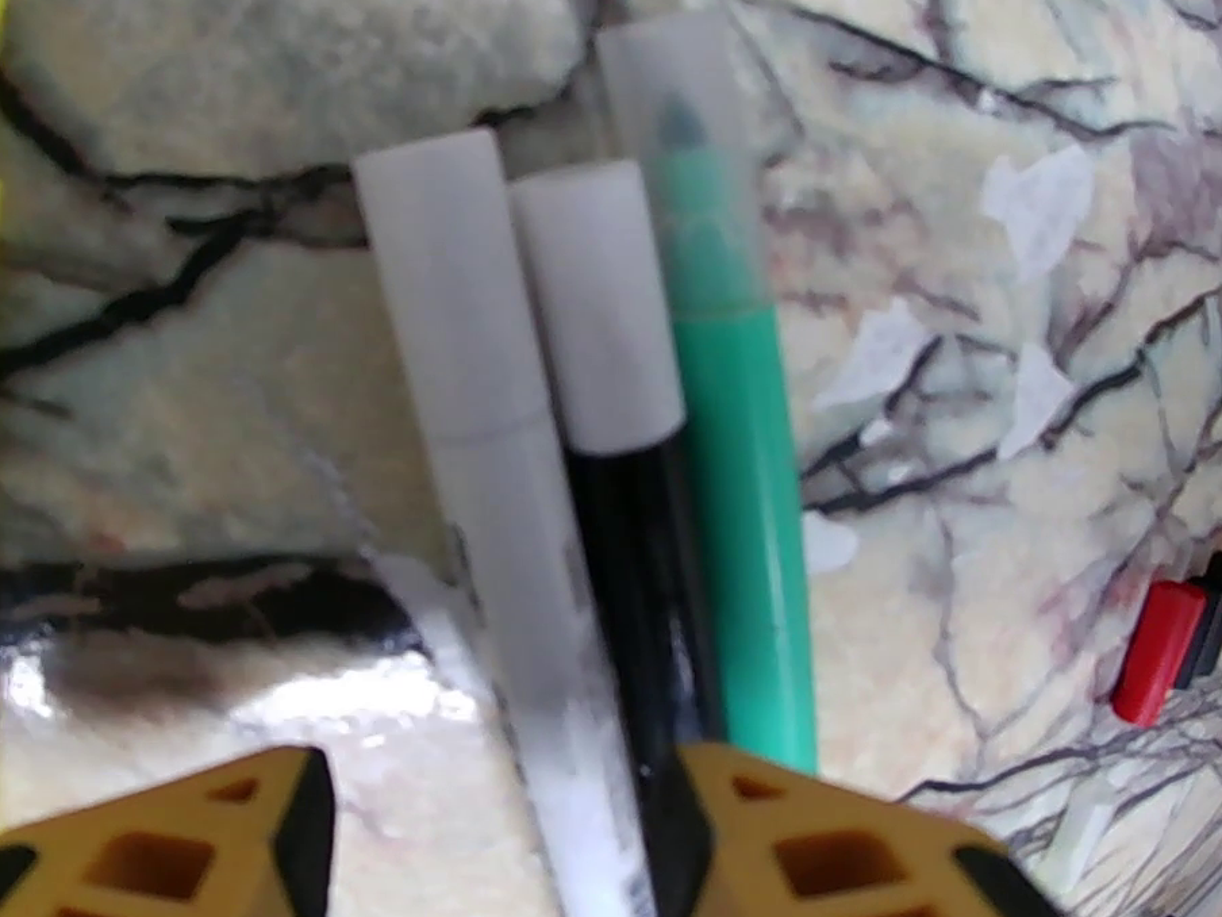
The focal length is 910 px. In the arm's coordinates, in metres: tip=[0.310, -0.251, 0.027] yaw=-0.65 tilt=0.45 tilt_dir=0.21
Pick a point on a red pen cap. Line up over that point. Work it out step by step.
Red pen cap: pixel (1174, 606)
Going straight down, the gripper lands at: (406, 672)
Gap right in the picture ≈ 0.193 m
Gap up in the picture ≈ -0.033 m, ignoring height (the point only appears above the landing spot because of the viewpoint)
Picture right, in the arm's axes = (cos(yaw), sin(yaw)) = (cos(-0.65), sin(-0.65)) = (0.796, -0.605)
Picture up, in the arm's axes = (-sin(yaw), cos(yaw)) = (0.605, 0.796)
Move = gap right × picture right + gap up × picture up = 0.193 × (0.796, -0.605) + (-0.033) × (0.605, 0.796) = (0.134, -0.143) m
Goal = tip + move = (0.310, -0.251) + (0.134, -0.143) = (0.444, -0.394) m
Length of the move = √(0.134² + (-0.143)²) = 0.196 m
Lined up before moving (within 0.02 m)? 0.196 ≥ 0.02, so no
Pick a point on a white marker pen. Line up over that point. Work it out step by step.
White marker pen: pixel (434, 198)
Going straight down, the gripper lands at: (406, 672)
Gap right in the picture ≈ 0.000 m
Gap up in the picture ≈ 0.059 m
Picture right, in the arm's axes = (cos(yaw), sin(yaw)) = (cos(-0.65), sin(-0.65)) = (0.796, -0.605)
Picture up, in the arm's axes = (-sin(yaw), cos(yaw)) = (0.605, 0.796)
Move = gap right × picture right + gap up × picture up = 0.000 × (0.796, -0.605) + 0.059 × (0.605, 0.796) = (0.036, 0.047) m
Goal = tip + move = (0.310, -0.251) + (0.036, 0.047) = (0.346, -0.204) m
Length of the move = √(0.036² + 0.047²) = 0.059 m
Lined up before moving (within 0.02 m)? 0.059 ≥ 0.02, so no
